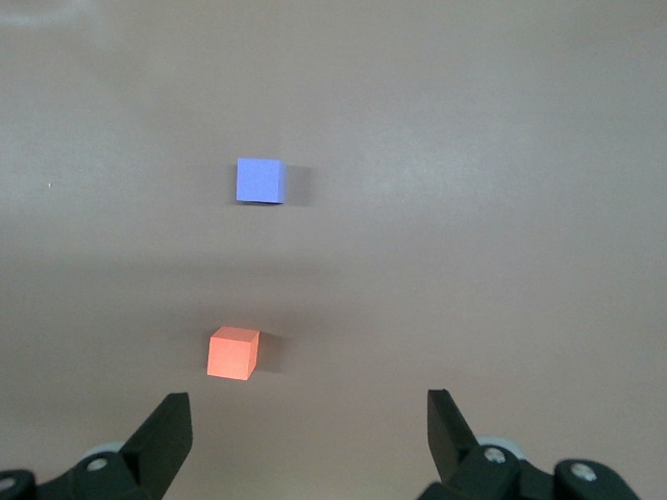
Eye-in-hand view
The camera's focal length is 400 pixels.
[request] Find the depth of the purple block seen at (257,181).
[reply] 571mm.
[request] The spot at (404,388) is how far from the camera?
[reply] 664mm.
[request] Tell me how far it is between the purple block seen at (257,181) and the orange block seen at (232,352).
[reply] 257mm.
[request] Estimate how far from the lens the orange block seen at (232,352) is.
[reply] 605mm.
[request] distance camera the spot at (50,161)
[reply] 642mm.
